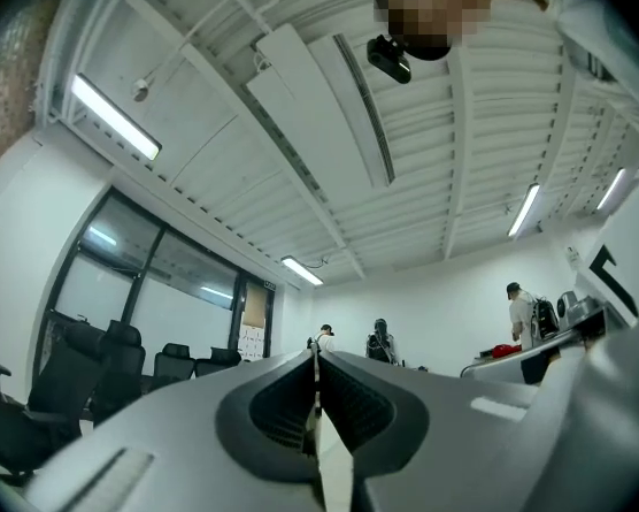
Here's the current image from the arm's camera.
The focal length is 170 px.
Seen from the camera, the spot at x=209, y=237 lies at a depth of 246.2 cm.
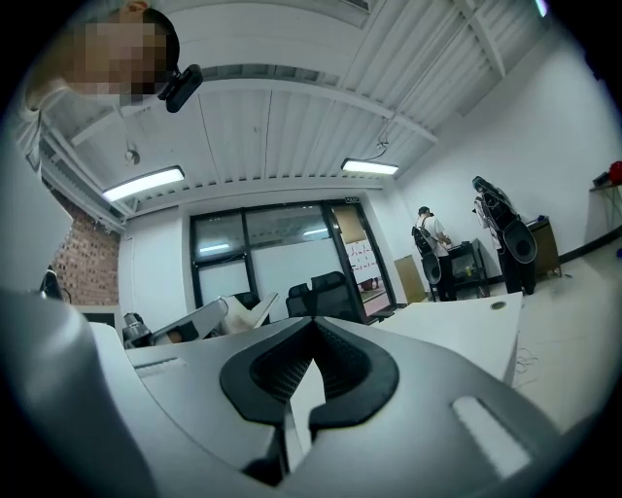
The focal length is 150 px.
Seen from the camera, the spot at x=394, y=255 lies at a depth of 279.0 cm.
